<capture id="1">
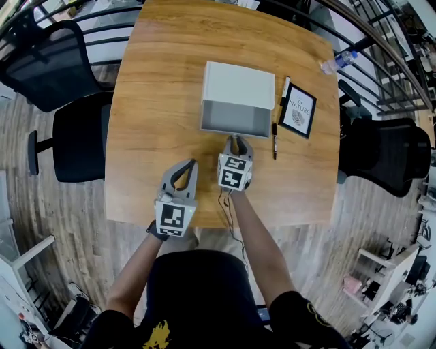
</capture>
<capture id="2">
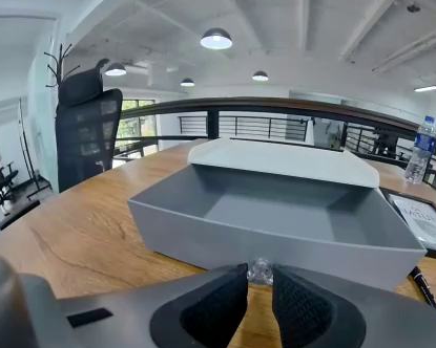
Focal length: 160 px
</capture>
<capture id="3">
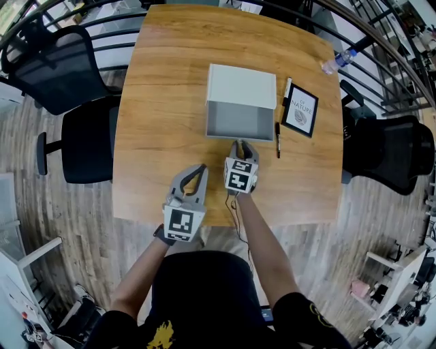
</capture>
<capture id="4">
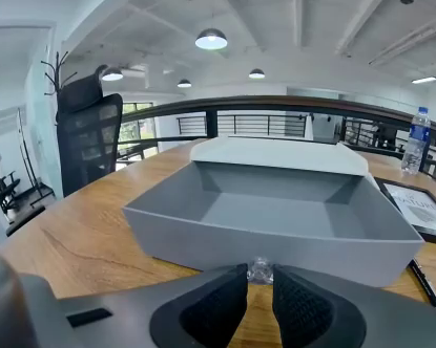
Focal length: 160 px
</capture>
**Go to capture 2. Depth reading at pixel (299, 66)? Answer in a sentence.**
I'd estimate 435.8 cm.

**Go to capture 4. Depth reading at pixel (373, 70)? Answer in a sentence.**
I'd estimate 316.2 cm.

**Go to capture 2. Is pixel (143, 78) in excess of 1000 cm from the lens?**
No.

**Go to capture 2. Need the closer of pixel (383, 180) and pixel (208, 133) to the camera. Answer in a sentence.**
Pixel (383, 180) is the nearer one.

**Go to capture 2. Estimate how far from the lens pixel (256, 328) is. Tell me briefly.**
Around 7.9 cm.

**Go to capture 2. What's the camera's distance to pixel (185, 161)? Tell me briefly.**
Estimated at 46.0 cm.

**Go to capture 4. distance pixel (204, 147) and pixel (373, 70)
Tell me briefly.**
Best guess: 671.1 cm.

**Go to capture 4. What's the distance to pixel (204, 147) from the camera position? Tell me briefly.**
About 24.9 cm.

